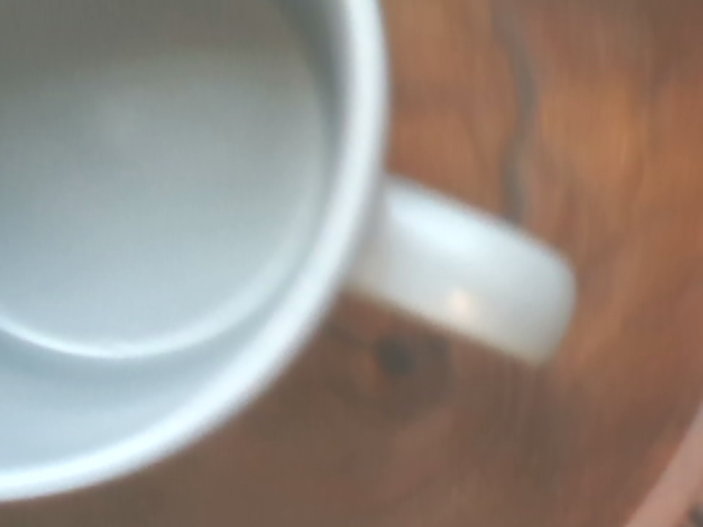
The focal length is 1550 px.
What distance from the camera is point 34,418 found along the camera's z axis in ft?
0.611

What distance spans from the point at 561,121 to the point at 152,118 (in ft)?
0.199

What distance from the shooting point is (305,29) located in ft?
0.733

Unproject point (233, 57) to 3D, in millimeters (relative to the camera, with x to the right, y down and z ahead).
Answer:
(-17, -30, 230)

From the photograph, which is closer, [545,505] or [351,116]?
[351,116]

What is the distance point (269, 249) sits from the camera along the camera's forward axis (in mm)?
227

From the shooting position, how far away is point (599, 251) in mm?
229

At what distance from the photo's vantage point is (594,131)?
0.229 m

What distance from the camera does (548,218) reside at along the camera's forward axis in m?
0.234

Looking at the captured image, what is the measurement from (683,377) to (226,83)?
7.9 cm

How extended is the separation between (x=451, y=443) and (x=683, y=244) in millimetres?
49

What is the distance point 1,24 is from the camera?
0.233 m

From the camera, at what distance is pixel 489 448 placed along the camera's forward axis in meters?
0.235

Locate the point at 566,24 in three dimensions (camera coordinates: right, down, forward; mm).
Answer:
(32, -36, 228)

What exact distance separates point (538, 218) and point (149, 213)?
0.058 meters

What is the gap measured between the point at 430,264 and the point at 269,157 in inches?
2.64

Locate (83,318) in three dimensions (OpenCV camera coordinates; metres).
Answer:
(-0.038, 0.008, 0.229)

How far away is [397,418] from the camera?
0.792 feet

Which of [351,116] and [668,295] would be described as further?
[668,295]

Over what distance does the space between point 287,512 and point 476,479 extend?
0.030 meters
